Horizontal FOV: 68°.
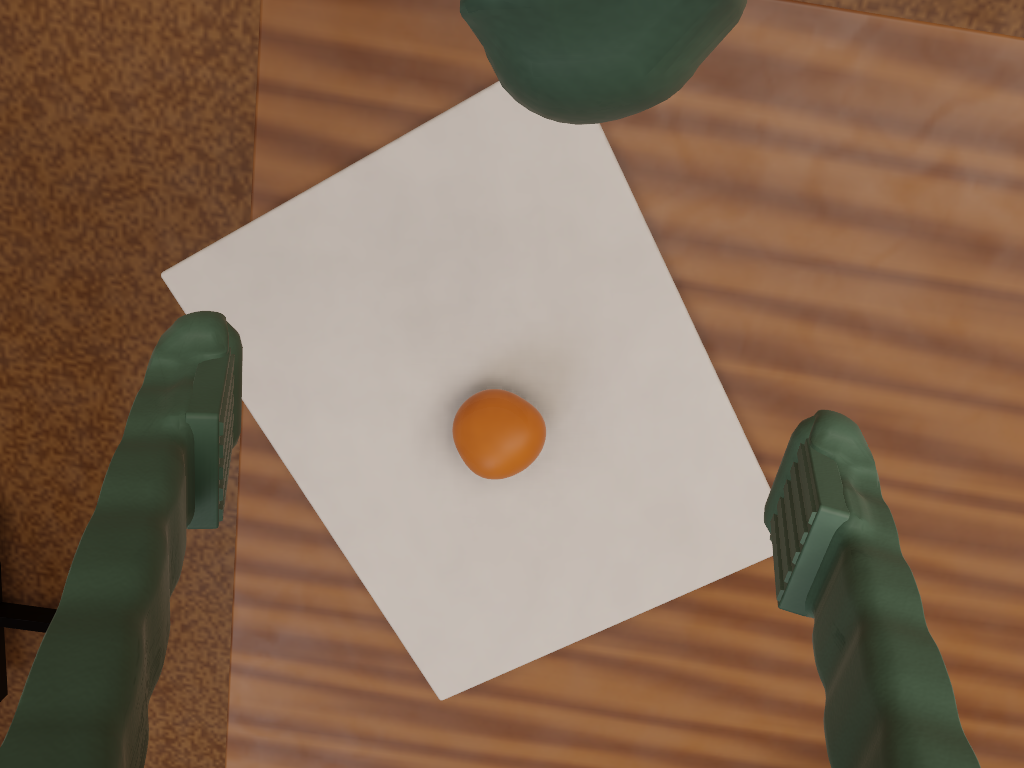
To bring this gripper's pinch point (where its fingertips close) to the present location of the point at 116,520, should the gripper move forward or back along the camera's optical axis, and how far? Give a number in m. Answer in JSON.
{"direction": "back", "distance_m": 0.070}

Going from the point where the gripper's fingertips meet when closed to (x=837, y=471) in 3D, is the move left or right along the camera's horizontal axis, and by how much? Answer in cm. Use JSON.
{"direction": "right", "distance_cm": 6.6}

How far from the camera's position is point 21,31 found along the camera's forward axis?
105.8cm

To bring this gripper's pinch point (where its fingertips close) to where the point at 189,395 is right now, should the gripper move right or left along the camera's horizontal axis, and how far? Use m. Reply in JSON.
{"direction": "left", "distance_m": 0.060}

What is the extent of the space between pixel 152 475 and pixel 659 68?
4.09 inches

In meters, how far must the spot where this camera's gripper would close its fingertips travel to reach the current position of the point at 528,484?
0.223

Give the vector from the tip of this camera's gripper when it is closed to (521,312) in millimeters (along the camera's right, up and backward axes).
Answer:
(4, 44, -192)

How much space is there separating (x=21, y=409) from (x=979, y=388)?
1.332m

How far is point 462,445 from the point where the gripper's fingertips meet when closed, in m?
0.180

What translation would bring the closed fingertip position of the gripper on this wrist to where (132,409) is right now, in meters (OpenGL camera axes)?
(-0.068, 0.004, 0.044)

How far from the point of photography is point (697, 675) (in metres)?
0.432

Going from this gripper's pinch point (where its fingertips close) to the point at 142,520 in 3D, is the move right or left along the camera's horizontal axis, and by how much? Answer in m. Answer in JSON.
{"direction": "left", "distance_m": 0.054}

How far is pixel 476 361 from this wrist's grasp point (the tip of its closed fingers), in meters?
0.201

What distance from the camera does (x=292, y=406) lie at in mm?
384

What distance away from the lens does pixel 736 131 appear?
1.138ft

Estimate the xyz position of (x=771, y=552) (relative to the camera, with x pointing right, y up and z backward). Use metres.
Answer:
(0.139, -0.091, -0.404)

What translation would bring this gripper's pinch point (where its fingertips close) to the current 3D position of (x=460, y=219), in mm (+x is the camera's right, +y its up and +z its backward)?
(-25, 87, -179)

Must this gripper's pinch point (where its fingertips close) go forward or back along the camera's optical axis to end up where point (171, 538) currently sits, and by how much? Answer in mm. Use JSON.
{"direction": "back", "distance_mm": 60}

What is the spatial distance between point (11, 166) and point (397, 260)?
104.8 cm

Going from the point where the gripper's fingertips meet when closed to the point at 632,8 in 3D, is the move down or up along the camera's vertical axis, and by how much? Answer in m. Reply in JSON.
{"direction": "up", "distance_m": 0.027}
